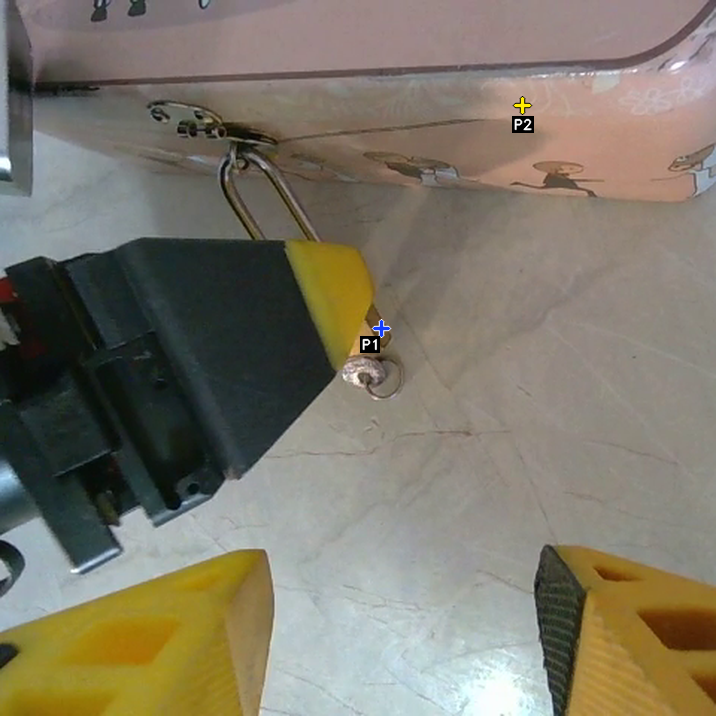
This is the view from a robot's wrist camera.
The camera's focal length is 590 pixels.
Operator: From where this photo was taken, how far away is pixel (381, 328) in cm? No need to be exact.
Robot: Pixel (381, 328) sits 20 cm from the camera.
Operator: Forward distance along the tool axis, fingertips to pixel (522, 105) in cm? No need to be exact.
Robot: To be level with pixel (522, 105), the gripper must still advance 5 cm.
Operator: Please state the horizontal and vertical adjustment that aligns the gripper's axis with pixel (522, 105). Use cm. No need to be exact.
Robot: The in-plane displacement between the gripper axis and pixel (522, 105) amounts to 2 cm to the right and 7 cm up.
